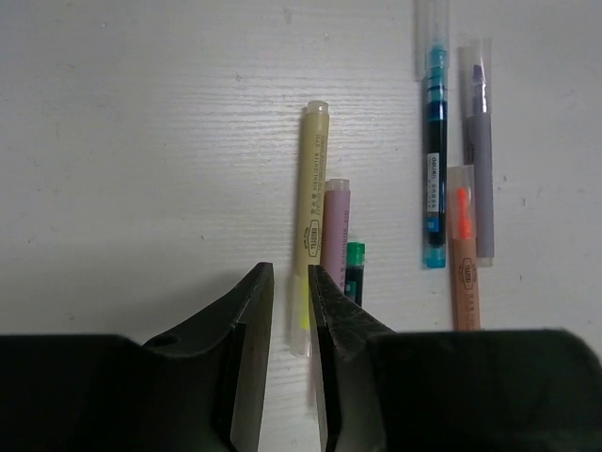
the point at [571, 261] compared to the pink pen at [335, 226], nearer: pink pen at [335, 226]
